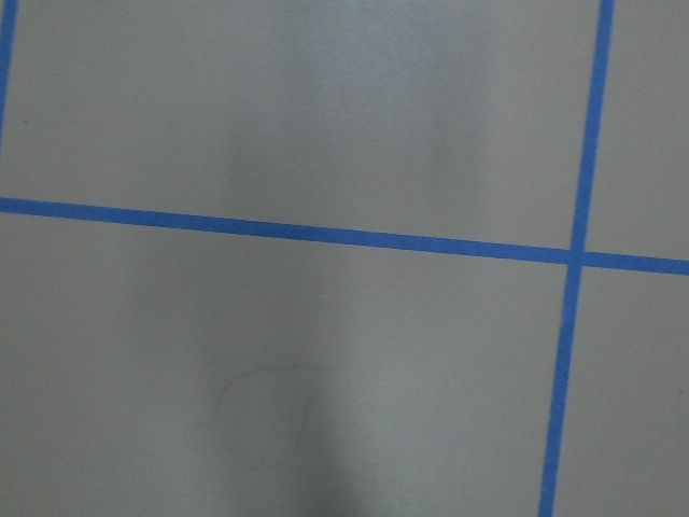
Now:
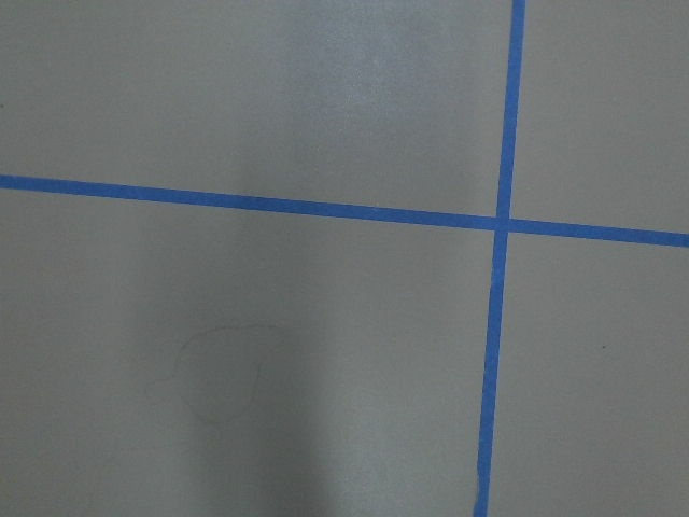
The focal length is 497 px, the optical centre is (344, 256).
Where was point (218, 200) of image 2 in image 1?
[260, 228]
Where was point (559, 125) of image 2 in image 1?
[643, 145]
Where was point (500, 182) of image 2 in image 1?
[574, 210]
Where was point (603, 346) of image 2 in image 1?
[681, 392]
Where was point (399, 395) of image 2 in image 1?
[457, 443]
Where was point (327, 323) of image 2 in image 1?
[380, 364]
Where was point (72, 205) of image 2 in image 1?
[99, 232]
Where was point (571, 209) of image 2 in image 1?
[653, 241]
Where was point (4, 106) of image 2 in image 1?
[20, 119]
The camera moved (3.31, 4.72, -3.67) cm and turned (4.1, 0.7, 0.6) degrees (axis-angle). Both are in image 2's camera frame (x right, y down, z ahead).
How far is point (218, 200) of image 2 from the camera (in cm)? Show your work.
Match in image 1: (260, 228)
Lens distortion: small
Without the rotation = (260, 228) rotated by (-4.1, -0.7, -0.6) degrees = (254, 264)
Disparity in y = 264 - 200 = 64 px
Pixels from centre = 264 - 256 = 8 px
Depth = (focal length · move down - pixels from centre · move ahead) / disparity = (497 · 4.72 - 8 · (-3.67)) / 64 = (2345.84 - (-29.36)) / 64 = 2375.2 / 64 = 37.1 cm
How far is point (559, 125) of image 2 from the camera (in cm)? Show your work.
Match in image 1: (643, 145)
Lens distortion: small
Without the rotation = (643, 145) rotated by (-4.1, -0.7, -0.6) degrees = (630, 179)
Disparity in x = 630 - 559 = 71 px
Pixels from centre = 630 - 344 = 286 px
Depth = (focal length · move right - pixels from centre · move ahead) / disparity = (497 · 3.31 - 286 · (-3.67)) / 71 = (1645.07 - (-1049.62)) / 71 = 2694.69 / 71 = 38.0 cm
